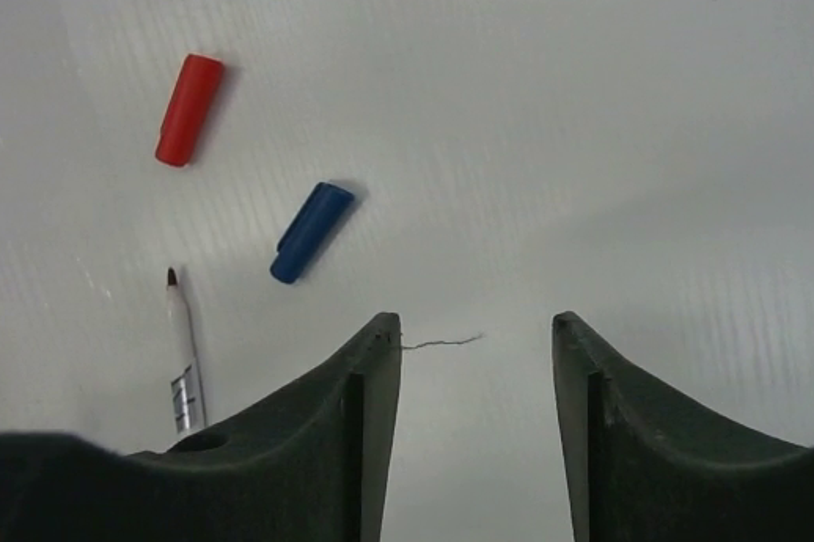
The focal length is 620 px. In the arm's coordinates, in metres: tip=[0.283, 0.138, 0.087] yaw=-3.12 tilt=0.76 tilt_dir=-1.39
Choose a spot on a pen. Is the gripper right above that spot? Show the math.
Pen: at (184, 387)
Spot straight below the gripper: (509, 276)
Gap right in the image ≈ -0.128 m
Gap up in the image ≈ -0.046 m
Image right, in the arm's axes = (cos(yaw), sin(yaw)) = (cos(-3.12), sin(-3.12)) = (-1.000, -0.022)
Image up, in the arm's axes = (-sin(yaw), cos(yaw)) = (0.022, -1.000)
Move = gap right * image right + gap up * image up = -0.128 * (-1.000, -0.022) + (-0.046) * (0.022, -1.000) = (0.127, 0.049) m
Goal = tip + move = (0.283, 0.138) + (0.127, 0.049) = (0.410, 0.187) m
Length of the move = sqrt(0.127^2 + 0.049^2) = 0.136 m
Lined up (within 0.02 m)? 0.136 >= 0.02, so no
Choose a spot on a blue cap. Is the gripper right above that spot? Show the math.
Blue cap: at (329, 201)
Spot straight below the gripper: (509, 276)
Gap right in the image ≈ -0.062 m
Gap up in the image ≈ 0.026 m
Image right, in the arm's axes = (cos(yaw), sin(yaw)) = (cos(-3.12), sin(-3.12)) = (-1.000, -0.022)
Image up, in the arm's axes = (-sin(yaw), cos(yaw)) = (0.022, -1.000)
Move = gap right * image right + gap up * image up = -0.062 * (-1.000, -0.022) + 0.026 * (0.022, -1.000) = (0.063, -0.025) m
Goal = tip + move = (0.283, 0.138) + (0.063, -0.025) = (0.346, 0.113) m
Length of the move = sqrt(0.063^2 + (-0.025)^2) = 0.068 m
Lined up (within 0.02 m)? 0.068 >= 0.02, so no
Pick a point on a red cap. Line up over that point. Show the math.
Red cap: at (195, 88)
Spot straight below the gripper: (509, 276)
Gap right in the image ≈ -0.109 m
Gap up in the image ≈ 0.066 m
Image right, in the arm's axes = (cos(yaw), sin(yaw)) = (cos(-3.12), sin(-3.12)) = (-1.000, -0.022)
Image up, in the arm's axes = (-sin(yaw), cos(yaw)) = (0.022, -1.000)
Move = gap right * image right + gap up * image up = -0.109 * (-1.000, -0.022) + 0.066 * (0.022, -1.000) = (0.110, -0.064) m
Goal = tip + move = (0.283, 0.138) + (0.110, -0.064) = (0.393, 0.074) m
Length of the move = sqrt(0.110^2 + (-0.064)^2) = 0.127 m
Lined up to begin with (within 0.02 m)? 0.127 >= 0.02, so no
